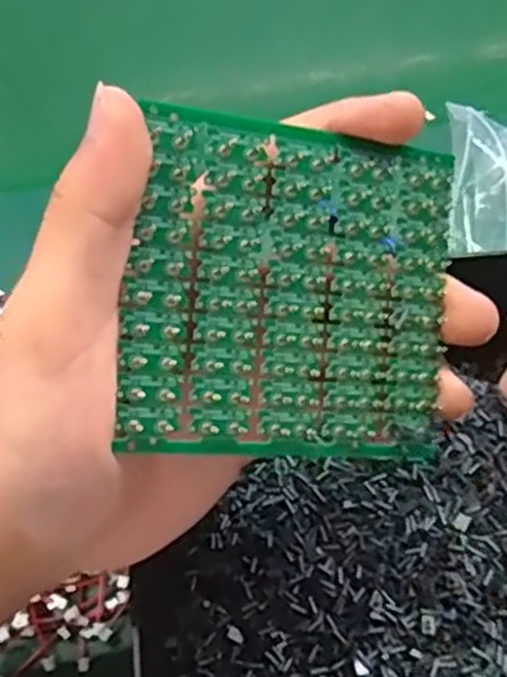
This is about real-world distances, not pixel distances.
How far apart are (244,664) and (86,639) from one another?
69mm

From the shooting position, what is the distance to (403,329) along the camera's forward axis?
0.697 ft

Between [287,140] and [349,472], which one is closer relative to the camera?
[287,140]

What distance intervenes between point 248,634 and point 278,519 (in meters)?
0.041

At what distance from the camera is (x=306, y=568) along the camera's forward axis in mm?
281

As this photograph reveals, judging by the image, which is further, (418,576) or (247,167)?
(418,576)

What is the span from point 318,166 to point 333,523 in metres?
0.140

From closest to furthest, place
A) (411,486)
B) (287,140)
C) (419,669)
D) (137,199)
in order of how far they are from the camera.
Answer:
(137,199) < (287,140) < (419,669) < (411,486)

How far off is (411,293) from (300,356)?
3.7cm

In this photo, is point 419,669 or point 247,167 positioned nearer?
point 247,167

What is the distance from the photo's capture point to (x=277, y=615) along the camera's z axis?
0.276m

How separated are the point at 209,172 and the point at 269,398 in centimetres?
5.7

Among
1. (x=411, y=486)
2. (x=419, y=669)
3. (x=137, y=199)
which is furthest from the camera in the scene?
(x=411, y=486)

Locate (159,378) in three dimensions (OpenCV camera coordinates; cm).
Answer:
(-2.2, 0.9, 18.8)

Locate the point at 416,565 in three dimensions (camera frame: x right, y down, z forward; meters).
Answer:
(0.057, 0.080, 0.278)

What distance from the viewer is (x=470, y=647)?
0.268m

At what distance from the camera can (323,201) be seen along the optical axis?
0.667 ft

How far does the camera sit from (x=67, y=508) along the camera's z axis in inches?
7.35

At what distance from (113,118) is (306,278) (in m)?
0.062

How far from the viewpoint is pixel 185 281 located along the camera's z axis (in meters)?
0.191

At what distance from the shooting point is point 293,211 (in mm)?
200

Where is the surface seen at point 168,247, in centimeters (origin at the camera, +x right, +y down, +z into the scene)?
(-2.0, -2.2, 18.9)

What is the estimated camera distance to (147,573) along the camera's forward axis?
0.291 metres
